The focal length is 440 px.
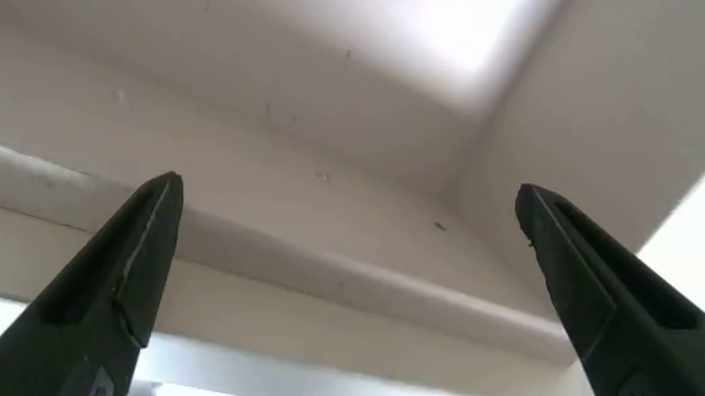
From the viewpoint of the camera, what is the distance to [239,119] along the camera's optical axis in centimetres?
25.0

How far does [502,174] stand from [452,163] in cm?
4.2

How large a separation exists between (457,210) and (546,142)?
0.068 metres

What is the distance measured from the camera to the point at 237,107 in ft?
0.838

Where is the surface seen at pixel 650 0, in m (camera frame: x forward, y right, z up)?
(0.211, 0.134, 0.089)

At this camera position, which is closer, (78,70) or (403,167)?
(78,70)

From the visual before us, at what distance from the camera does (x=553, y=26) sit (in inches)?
10.21

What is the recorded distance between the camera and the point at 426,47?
0.869 feet

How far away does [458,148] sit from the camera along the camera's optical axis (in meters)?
0.297

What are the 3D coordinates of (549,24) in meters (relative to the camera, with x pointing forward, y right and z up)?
(0.261, 0.111, 0.098)

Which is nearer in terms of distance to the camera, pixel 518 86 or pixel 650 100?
pixel 650 100

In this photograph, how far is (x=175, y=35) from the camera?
9.05 inches

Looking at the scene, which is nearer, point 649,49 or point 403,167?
point 649,49

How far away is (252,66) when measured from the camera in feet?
0.812

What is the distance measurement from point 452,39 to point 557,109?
7.2cm

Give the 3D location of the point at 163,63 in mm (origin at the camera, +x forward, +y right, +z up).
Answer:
(234, -102, 73)

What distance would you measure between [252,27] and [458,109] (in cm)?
13.5

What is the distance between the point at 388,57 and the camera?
10.36 inches

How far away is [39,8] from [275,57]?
4.65 inches

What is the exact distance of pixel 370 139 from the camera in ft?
0.932

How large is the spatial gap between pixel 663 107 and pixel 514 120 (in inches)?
3.30
